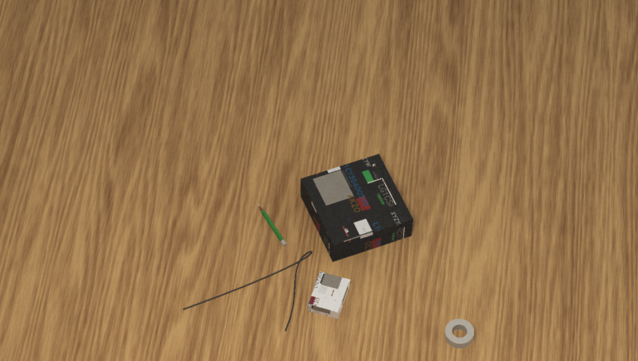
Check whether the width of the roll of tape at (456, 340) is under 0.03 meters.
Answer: no
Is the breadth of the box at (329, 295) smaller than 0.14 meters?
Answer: yes
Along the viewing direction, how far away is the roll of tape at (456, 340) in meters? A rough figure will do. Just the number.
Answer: 3.9
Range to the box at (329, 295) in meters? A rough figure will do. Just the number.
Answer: 3.9
